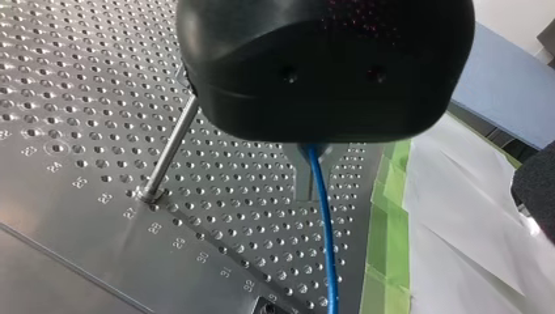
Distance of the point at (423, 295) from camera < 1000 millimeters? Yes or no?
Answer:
yes
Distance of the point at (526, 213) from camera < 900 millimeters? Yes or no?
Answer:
yes
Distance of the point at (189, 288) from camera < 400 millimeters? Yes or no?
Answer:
yes
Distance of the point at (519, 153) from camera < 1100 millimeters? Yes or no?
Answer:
yes
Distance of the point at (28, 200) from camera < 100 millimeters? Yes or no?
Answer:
no
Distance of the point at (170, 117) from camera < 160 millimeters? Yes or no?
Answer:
no
